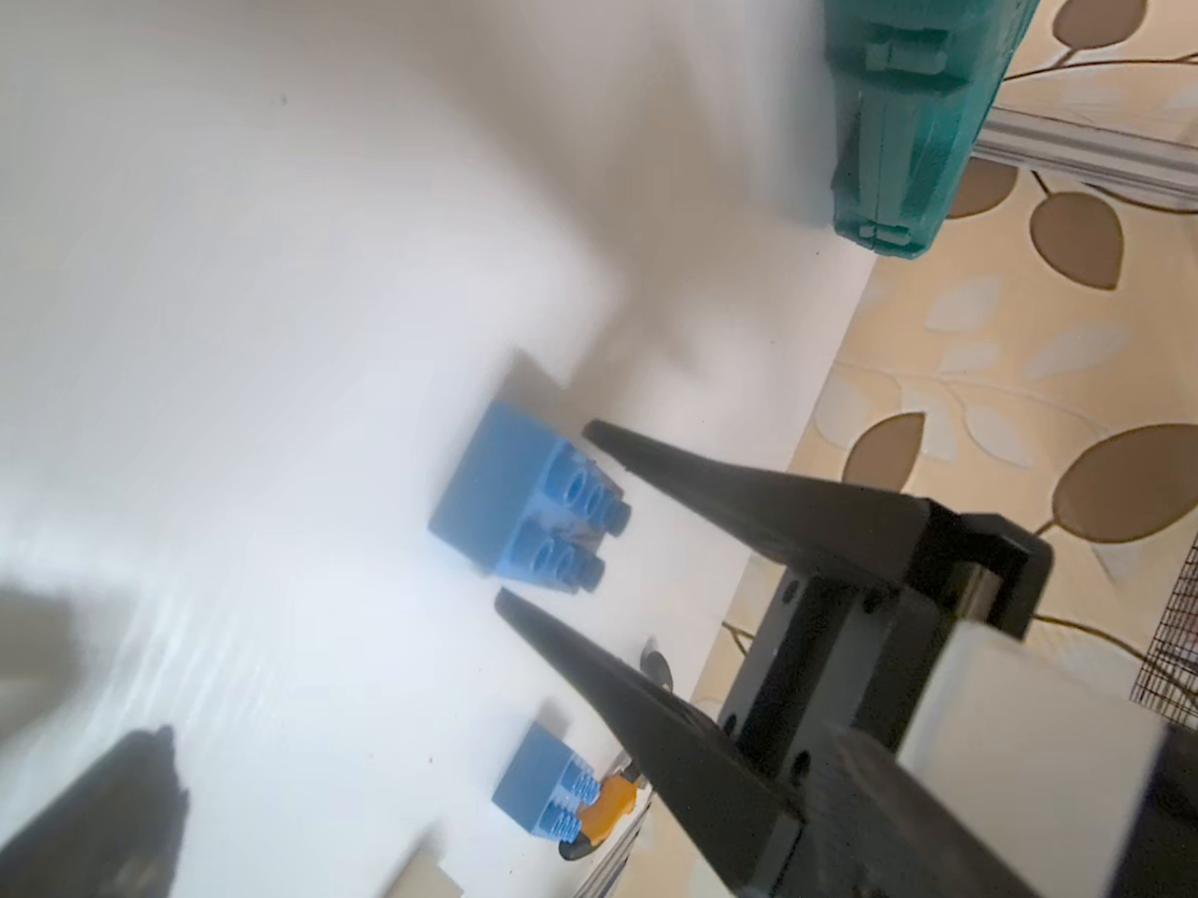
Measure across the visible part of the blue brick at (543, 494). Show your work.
True size ≈ 3.1 cm
Edge pixels: (501, 575), (570, 443)
Size in pixels = √((570 - 501)² + (575 - 443)²) = 149 px
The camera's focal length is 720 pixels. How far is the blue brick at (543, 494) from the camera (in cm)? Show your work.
Distance = focal length × true size / size in pixels = 720 × 3.1 / 149 = 15.0 cm
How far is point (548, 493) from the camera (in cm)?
15.9
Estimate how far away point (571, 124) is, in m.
0.147
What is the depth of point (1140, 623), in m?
0.619
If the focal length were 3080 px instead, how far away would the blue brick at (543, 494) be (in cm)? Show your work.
Distance = focal length × true size / size in pixels = 3080 × 3.1 / 149 = 64.1 cm
